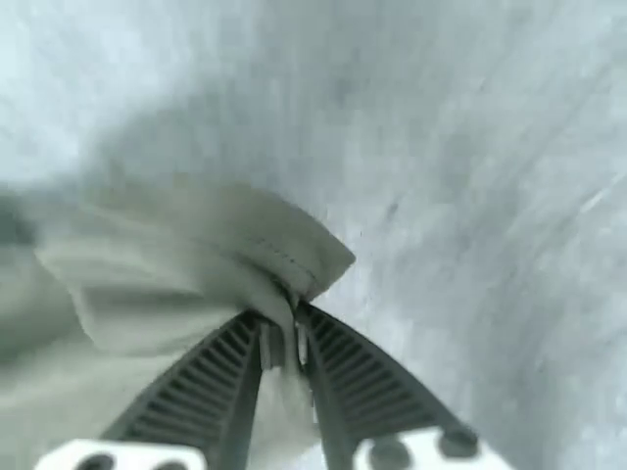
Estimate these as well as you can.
Please compute the straight-line distance between the spot at pixel <395, 425> and the spot at pixel <542, 378>.
Options: 370 mm | 179 mm | 42 mm | 87 mm
179 mm

Find the difference in distance from the camera, the spot at pixel <450, 115> versus the spot at pixel <395, 425>.
Options: 107 mm | 220 mm
107 mm

For the spot at pixel <362, 383> and the spot at pixel <618, 38>, whose distance to the camera is larger?
Options: the spot at pixel <362, 383> | the spot at pixel <618, 38>
the spot at pixel <618, 38>

Estimate the real-world distance between the spot at pixel <217, 342> and the spot at pixel <618, 38>.
Options: 190 mm | 390 mm
190 mm

Between the spot at pixel <362, 383> and the spot at pixel <450, 115>, how far is it?
Options: 134 mm | 87 mm
134 mm

Which is farther away in this picture, the spot at pixel <217, 342> or the spot at pixel <542, 378>?
Options: the spot at pixel <217, 342> | the spot at pixel <542, 378>
the spot at pixel <542, 378>

From where this photo was taken, how far away is the spot at pixel <624, 231>?
Options: 200 mm | 104 mm
200 mm

